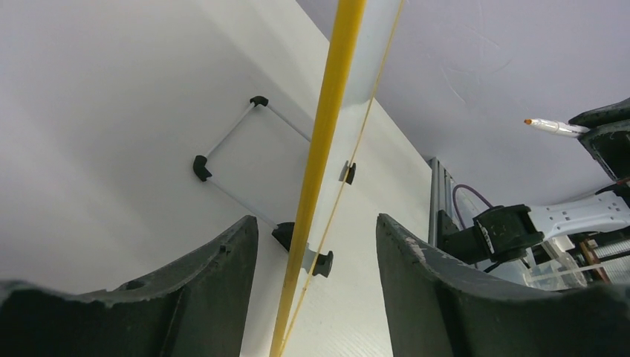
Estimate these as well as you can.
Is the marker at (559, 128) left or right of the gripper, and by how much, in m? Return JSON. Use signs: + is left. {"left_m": -0.182}
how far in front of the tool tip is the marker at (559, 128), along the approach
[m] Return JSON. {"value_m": 0.099}
